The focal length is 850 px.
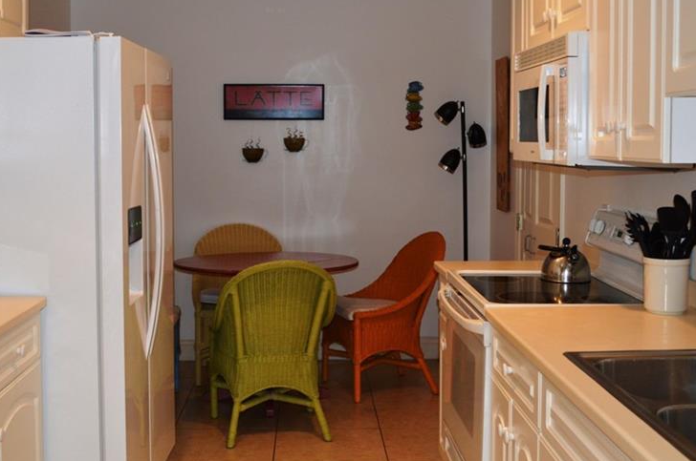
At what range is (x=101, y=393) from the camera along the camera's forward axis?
288 cm

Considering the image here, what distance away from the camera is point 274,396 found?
4129 millimetres

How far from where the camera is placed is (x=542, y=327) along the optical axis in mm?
2383

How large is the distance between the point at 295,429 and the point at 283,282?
33.8 inches

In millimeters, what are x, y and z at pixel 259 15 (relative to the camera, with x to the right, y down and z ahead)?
(-571, -1388, 5447)

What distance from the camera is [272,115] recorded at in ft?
17.9

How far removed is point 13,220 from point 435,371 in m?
3.28

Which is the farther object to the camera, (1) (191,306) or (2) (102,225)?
(1) (191,306)

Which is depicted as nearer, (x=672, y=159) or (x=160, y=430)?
(x=672, y=159)

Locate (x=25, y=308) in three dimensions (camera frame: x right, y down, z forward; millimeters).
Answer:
(-995, 242, 2614)

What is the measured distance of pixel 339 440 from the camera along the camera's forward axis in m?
4.13

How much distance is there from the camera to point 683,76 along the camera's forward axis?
1925mm

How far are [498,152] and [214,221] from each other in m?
1.86

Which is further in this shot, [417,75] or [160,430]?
[417,75]

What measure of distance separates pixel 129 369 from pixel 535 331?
1.41 metres

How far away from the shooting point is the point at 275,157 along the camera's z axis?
18.1ft

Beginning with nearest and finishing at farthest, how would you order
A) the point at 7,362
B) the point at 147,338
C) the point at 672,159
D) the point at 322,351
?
the point at 672,159
the point at 7,362
the point at 147,338
the point at 322,351

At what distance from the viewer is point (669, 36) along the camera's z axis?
199 centimetres

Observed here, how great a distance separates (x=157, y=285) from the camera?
3.25 metres

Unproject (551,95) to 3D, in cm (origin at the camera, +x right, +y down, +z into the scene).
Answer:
(65, -43, 274)

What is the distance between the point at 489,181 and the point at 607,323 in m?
3.18

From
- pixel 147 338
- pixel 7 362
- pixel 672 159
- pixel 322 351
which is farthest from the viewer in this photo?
pixel 322 351

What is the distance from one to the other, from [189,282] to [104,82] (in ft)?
9.67
